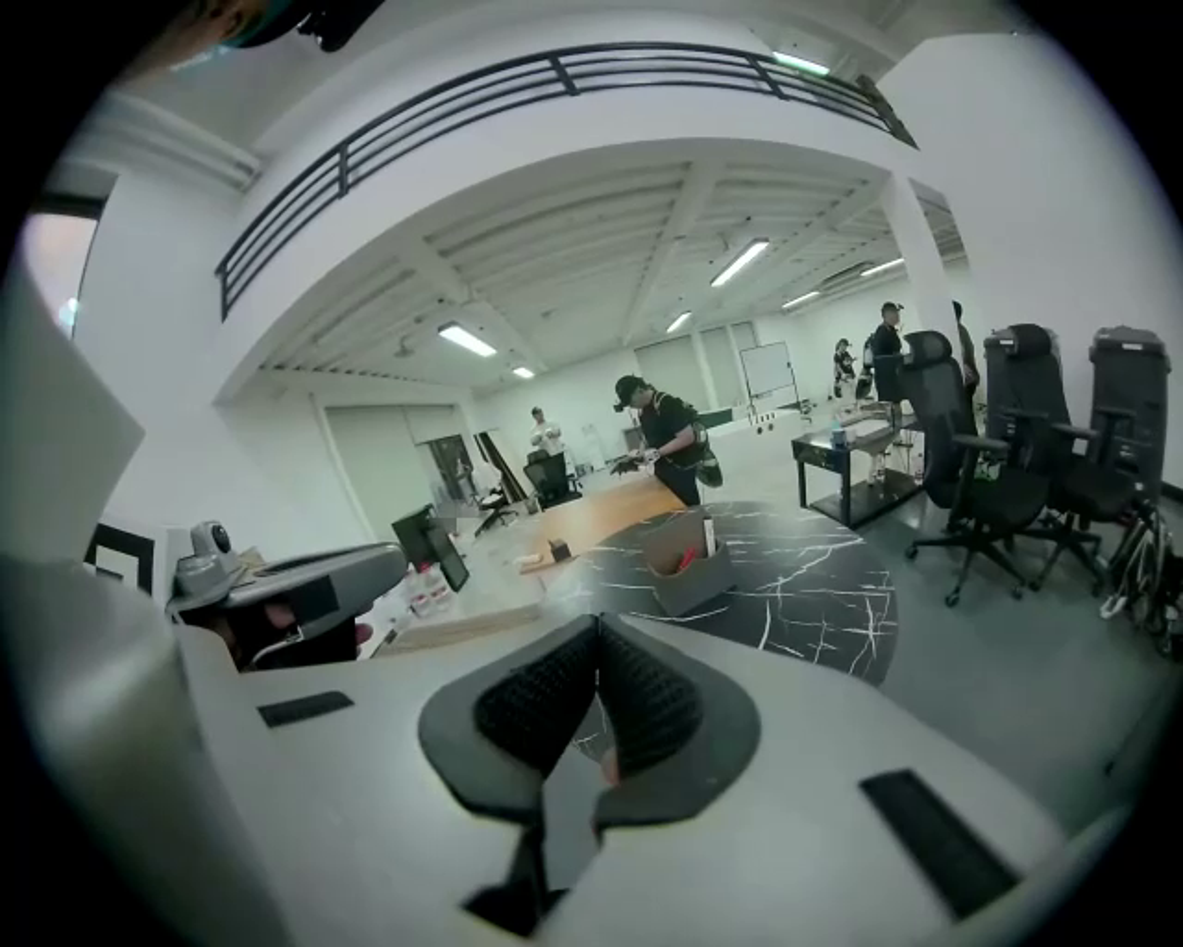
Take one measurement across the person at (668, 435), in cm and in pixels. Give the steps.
Actual size: about 47.7 cm
Edge pixels: (645, 449), (700, 417)
Size in the image = sqrt((700 - 645)^2 + (449 - 417)^2) = 64 px
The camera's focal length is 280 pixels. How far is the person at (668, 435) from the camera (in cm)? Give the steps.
Depth = focal length * actual size / size in the image = 280 * 47.7 / 64 = 208.7 cm
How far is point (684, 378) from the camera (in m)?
5.74
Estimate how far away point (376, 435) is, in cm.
331.7
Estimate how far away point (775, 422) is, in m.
3.84
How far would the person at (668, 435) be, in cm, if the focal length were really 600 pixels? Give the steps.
Depth = focal length * actual size / size in the image = 600 * 47.7 / 64 = 447.2 cm
